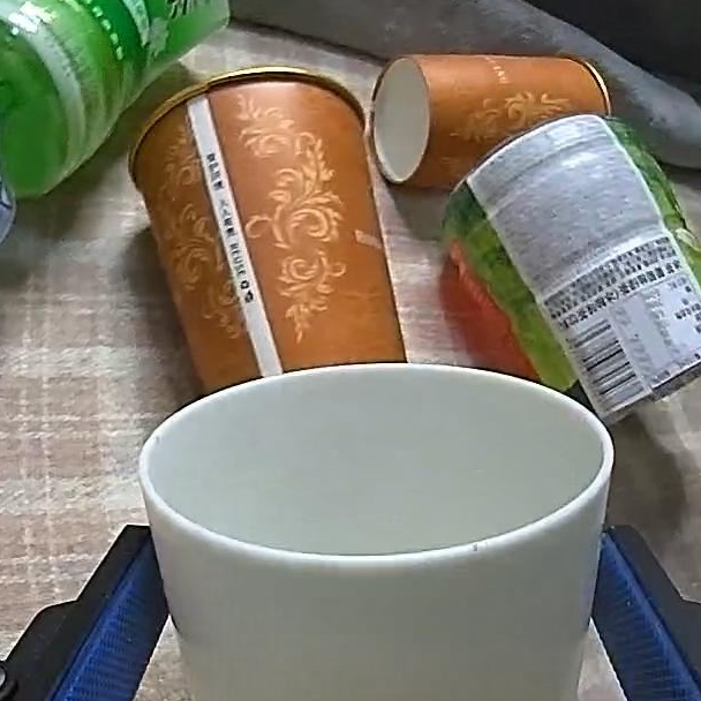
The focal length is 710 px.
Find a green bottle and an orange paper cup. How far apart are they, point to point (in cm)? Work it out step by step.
Green bottle: at (84, 68), depth ≈ 16.5 cm
Orange paper cup: at (269, 241), depth ≈ 16.5 cm
Offset across the image ≈ 7.1 cm
Depth offset = 16.5 - 16.5 = 0.0 cm
Total distance = √(offset across the image² + depth offset²) = √(7.1² + 0.0²) = 7.1 cm
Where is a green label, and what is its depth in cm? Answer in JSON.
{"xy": [592, 253], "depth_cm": 20.9}
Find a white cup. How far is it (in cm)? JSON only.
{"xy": [384, 622], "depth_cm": 8.0}
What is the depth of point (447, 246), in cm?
25.4
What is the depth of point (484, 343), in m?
0.251
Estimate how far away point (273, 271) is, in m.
0.163
